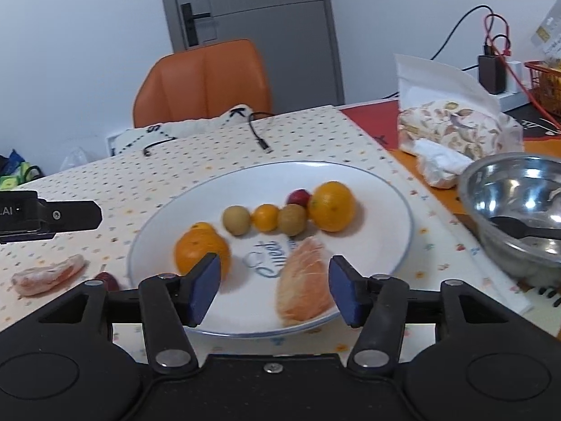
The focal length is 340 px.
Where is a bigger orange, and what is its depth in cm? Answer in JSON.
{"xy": [332, 203], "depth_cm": 25.6}
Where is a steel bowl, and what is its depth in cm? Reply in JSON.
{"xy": [540, 191], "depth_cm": 21.5}
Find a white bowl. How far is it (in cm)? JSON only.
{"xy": [375, 242], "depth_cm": 23.2}
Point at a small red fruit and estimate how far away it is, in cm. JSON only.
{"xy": [299, 197], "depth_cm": 29.3}
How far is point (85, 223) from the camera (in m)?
0.171
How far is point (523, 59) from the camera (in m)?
0.593
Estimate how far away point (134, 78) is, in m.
1.684
